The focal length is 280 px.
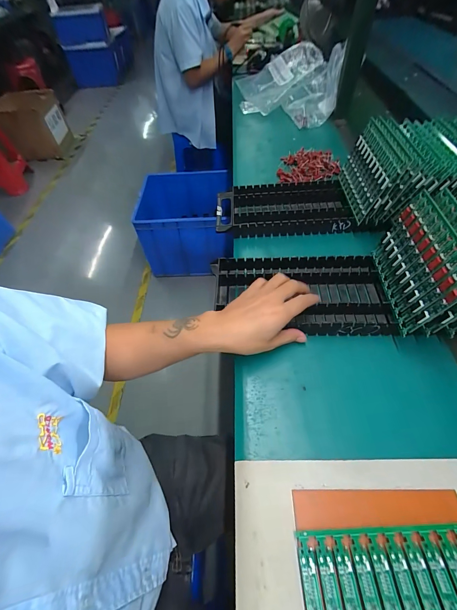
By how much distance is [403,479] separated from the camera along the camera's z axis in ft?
0.996

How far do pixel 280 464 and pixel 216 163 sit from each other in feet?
4.911

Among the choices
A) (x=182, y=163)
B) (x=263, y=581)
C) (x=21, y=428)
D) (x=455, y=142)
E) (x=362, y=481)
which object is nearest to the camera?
(x=21, y=428)

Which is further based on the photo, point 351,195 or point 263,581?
point 351,195

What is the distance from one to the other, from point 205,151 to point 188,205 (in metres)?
0.290

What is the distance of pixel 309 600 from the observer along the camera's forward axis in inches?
9.72

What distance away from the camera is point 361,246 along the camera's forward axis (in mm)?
549

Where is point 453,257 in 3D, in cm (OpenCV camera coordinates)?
(26.1, -5.6, 32.2)

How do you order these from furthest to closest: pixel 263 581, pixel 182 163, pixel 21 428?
pixel 182 163, pixel 263 581, pixel 21 428

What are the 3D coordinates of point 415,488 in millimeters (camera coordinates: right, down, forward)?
(201, 198, 299)

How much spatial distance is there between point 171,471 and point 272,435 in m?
0.231

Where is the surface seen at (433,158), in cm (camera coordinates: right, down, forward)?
(33.0, -23.6, 44.5)

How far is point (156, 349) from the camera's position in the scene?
0.383 m

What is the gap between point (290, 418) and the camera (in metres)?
0.351

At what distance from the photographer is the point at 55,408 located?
10.72 inches

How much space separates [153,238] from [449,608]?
130.5 centimetres

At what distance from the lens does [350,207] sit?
1.765 ft

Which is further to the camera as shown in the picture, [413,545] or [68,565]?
[413,545]

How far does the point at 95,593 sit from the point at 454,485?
0.374 m

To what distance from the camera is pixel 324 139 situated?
2.632 ft

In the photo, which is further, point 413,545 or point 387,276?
point 387,276

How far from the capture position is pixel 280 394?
368 mm

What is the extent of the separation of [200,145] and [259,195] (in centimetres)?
116.7
